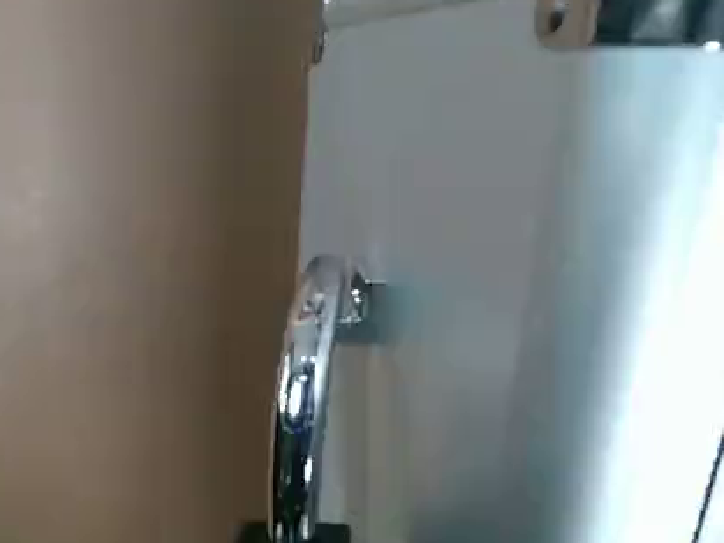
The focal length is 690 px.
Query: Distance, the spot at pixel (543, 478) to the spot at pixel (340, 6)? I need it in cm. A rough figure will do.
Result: 15
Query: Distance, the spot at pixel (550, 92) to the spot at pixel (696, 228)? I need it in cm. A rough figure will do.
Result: 3
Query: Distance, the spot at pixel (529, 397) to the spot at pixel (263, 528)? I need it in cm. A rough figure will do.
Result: 6
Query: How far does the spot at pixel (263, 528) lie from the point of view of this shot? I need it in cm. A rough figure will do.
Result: 14
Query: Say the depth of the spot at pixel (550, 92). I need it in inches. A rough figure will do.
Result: 4
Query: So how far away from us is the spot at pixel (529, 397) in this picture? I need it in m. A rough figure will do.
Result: 0.12
